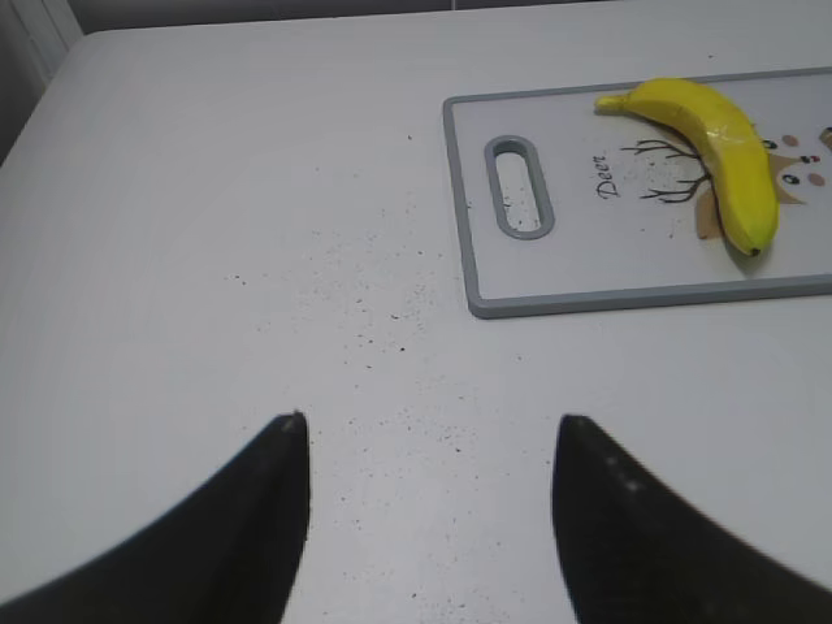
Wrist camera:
the board at (x=625, y=280) camera distance: 16.2 inches
left/right shift for the board at (x=625, y=280): right by 5.1 inches
